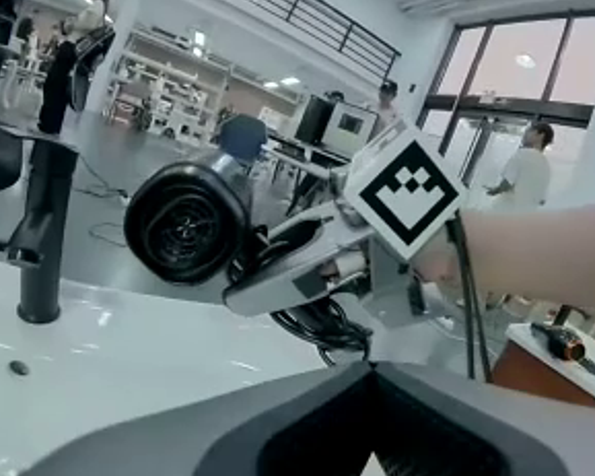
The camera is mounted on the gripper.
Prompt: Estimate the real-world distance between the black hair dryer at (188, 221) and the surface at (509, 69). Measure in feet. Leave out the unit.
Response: 17.9

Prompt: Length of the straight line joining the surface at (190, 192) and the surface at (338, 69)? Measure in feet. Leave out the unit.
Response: 19.3

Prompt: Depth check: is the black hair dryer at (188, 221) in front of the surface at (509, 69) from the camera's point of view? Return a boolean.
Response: true

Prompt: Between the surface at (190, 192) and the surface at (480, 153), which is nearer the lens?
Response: surface at (190, 192)

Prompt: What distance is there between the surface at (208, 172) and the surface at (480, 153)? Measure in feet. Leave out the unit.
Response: 16.0

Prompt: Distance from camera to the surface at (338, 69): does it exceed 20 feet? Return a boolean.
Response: false

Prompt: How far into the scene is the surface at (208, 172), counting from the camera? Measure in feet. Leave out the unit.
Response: 0.5

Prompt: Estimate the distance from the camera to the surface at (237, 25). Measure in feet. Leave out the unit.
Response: 14.6

